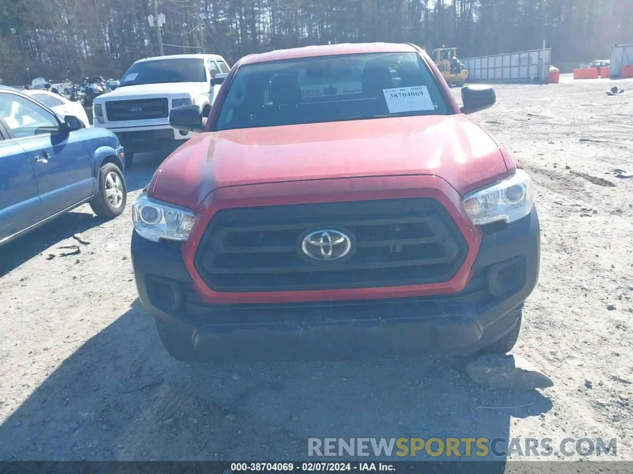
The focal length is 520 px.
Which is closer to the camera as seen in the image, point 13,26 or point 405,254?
point 405,254

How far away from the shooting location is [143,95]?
29.8 ft

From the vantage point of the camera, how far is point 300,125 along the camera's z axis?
360 cm

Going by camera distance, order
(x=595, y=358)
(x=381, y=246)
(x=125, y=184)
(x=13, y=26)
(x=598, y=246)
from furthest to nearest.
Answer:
(x=13, y=26) > (x=125, y=184) > (x=598, y=246) > (x=595, y=358) > (x=381, y=246)

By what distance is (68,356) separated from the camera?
11.6 feet

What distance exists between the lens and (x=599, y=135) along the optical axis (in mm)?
10938

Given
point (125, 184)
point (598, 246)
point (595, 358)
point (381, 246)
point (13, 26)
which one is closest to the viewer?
point (381, 246)

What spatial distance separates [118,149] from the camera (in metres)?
6.89

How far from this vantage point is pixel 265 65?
4.34 metres

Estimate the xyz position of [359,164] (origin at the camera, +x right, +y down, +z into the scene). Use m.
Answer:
(0.21, -0.35, 2.55)

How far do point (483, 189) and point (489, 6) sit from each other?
254ft

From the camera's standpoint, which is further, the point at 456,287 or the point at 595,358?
the point at 595,358

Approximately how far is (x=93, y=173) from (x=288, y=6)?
2300 inches

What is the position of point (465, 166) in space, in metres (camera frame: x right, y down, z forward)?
(0.73, -0.35, 2.56)

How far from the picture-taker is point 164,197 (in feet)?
8.63

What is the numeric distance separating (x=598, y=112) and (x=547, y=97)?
697cm

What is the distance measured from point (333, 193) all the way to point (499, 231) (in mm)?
808

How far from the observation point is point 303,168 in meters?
2.57

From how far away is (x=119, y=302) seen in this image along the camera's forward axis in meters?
4.29

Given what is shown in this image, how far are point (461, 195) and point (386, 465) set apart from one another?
1334 mm

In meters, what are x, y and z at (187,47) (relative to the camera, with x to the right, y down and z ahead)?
(-11.75, -17.29, 47.44)

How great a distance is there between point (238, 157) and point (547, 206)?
4.73 m

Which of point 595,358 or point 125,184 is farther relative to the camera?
point 125,184
